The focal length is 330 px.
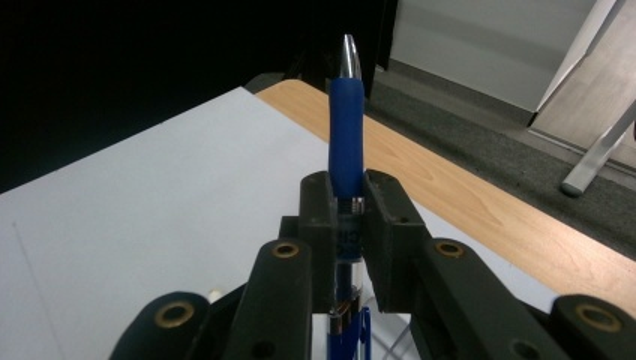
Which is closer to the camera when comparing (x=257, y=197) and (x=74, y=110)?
(x=257, y=197)

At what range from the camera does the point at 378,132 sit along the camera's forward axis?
0.434 m

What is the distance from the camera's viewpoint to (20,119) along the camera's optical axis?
2.483 feet

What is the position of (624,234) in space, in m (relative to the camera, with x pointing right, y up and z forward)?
(1.022, -0.184, 1.078)

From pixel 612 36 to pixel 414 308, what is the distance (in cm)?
299.9

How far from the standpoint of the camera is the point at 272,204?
0.325 metres

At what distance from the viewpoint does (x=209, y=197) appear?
0.333 metres

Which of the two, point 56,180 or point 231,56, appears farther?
point 231,56

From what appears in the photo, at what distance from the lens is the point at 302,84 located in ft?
1.728

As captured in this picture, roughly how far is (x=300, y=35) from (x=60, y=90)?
2.936ft

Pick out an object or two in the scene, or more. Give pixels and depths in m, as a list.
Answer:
- pen [345,135]: 0.092 m

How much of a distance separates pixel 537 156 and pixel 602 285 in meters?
1.263

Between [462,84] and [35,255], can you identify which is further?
[462,84]

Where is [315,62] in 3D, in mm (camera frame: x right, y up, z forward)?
(-7, 510, 1417)

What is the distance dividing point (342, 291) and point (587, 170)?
1519mm

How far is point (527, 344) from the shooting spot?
45 millimetres

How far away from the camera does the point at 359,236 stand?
0.306ft

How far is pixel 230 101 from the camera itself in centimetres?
45.4
